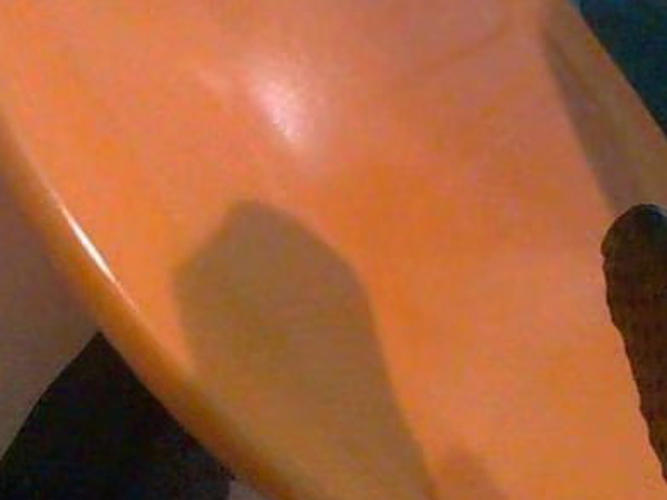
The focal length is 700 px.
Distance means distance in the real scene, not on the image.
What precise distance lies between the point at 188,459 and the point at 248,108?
61mm

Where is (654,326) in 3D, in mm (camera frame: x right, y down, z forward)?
(40, 10, 84)

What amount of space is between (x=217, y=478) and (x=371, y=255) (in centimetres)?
5.3

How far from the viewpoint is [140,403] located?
2.54 inches

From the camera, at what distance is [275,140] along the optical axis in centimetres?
11.5

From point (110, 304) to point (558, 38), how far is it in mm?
199

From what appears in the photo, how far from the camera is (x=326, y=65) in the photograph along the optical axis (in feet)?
0.443

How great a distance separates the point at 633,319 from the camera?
0.294ft

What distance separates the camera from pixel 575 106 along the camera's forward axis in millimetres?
213

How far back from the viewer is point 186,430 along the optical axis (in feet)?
0.219

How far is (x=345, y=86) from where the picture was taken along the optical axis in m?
0.137

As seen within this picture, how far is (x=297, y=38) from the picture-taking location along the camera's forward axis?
0.429 feet

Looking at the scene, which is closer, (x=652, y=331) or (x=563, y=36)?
(x=652, y=331)

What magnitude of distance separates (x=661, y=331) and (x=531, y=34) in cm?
15.8

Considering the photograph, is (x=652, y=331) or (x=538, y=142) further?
(x=538, y=142)

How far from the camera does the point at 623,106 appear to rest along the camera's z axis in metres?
0.223

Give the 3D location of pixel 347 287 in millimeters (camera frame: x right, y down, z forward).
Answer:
(2, 6, 110)

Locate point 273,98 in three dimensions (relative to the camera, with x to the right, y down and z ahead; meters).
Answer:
(-0.011, -0.026, 0.119)

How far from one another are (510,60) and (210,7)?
0.120 m
